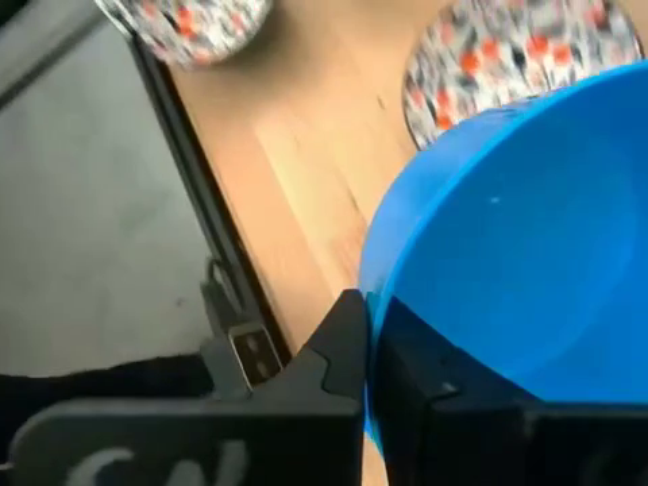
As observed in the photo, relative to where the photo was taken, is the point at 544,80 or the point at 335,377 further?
the point at 544,80

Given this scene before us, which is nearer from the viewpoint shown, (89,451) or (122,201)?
(89,451)

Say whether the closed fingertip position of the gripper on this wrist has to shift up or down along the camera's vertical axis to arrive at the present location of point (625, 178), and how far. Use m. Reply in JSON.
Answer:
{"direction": "up", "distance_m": 0.039}

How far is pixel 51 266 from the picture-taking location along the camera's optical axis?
1.57 m

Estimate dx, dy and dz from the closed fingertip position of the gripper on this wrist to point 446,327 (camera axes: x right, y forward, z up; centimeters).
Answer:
(2.9, 3.4, -0.9)

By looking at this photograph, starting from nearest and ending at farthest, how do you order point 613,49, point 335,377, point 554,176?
point 335,377, point 554,176, point 613,49

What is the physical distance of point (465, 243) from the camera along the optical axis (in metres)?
0.14

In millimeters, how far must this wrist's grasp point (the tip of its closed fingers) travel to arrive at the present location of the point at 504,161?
58

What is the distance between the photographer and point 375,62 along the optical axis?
0.33m

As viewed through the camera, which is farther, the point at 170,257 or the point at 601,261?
the point at 170,257

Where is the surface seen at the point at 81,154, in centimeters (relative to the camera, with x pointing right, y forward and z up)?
(-85.7, 154.7, 31.3)

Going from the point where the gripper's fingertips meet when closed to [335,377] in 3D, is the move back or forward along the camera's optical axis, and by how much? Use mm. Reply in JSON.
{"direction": "back", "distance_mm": 47}

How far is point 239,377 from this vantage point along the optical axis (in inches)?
11.34

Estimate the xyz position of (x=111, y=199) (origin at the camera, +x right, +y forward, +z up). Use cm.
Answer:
(-71.8, 147.9, 14.8)

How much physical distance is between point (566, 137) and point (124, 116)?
1577 millimetres

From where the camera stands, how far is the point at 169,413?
34 mm

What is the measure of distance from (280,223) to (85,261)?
1.40 metres

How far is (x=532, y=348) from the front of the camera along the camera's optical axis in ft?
0.50

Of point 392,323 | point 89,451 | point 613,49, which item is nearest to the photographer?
point 89,451

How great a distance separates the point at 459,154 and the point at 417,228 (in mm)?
19

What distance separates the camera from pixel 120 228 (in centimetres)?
145.1

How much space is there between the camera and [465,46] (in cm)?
27.2

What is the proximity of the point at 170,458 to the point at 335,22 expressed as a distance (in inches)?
14.12

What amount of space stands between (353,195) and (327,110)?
0.07 meters

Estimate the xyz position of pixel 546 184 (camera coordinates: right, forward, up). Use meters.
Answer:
(0.067, 0.131, 0.018)

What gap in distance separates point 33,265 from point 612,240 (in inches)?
73.62

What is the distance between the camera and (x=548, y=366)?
0.500 feet
